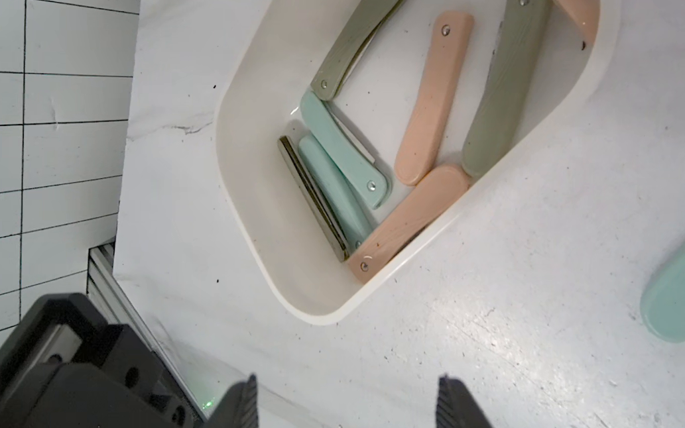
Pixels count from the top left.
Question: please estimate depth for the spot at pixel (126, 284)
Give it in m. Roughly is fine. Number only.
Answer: 0.61

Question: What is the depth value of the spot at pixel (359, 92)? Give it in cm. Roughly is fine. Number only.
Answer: 30

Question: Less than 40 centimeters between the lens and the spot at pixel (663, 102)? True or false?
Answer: true

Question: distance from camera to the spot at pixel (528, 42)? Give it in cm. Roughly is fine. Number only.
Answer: 21

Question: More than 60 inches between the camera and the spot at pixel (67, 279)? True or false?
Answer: false

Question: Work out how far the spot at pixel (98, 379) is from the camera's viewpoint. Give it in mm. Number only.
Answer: 121

